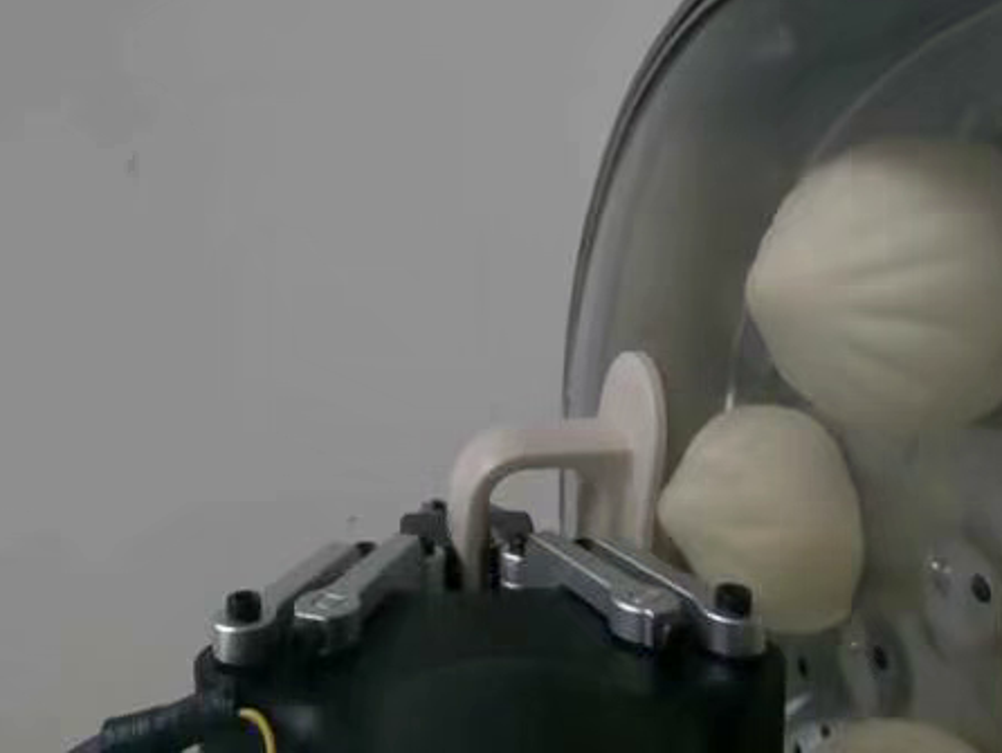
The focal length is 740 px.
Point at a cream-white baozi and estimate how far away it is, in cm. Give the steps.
Position in the image: (906, 270)
Endpoints: (904, 140), (904, 432)
Apparent size = 432 - 140 = 292 px
True size: about 7.3 cm
Distance from the camera = focal length * true size / apparent size = 740 * 7.3 / 292 = 18.5 cm
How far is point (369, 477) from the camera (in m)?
0.483
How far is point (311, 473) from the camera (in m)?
0.481
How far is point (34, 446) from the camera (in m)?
0.472
